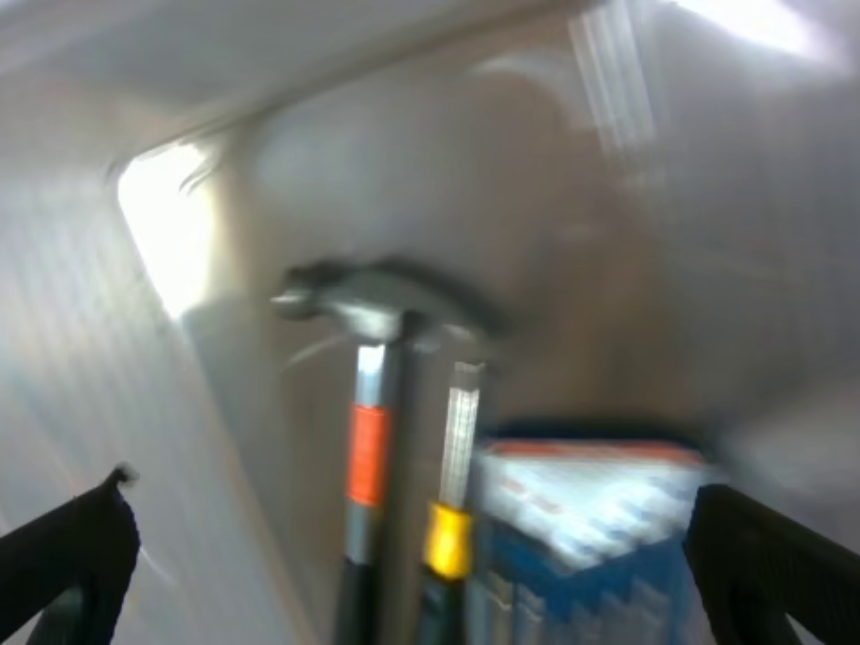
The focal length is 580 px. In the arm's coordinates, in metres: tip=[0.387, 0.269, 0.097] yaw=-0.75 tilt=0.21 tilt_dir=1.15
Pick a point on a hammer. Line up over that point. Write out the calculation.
Hammer: at (395, 301)
Going straight down, the gripper lands at: (429, 352)
Error right in the image ~ -0.012 m
Error up in the image ~ 0.017 m
Image right, in the arm's axes = (cos(yaw), sin(yaw)) = (cos(-0.75), sin(-0.75)) = (0.732, -0.682)
Image up, in the arm's axes = (-sin(yaw), cos(yaw)) = (0.682, 0.732)
Move = error right * image right + error up * image up = -0.012 * (0.732, -0.682) + 0.017 * (0.682, 0.732) = (0.003, 0.021) m
Target = tip + move = (0.387, 0.269) + (0.003, 0.021) = (0.390, 0.290) m
Distance to move = sqrt(0.003**2 + 0.021**2) = 0.021 m
Lined up before moving (within 0.02 m)? 0.021 >= 0.02, so no
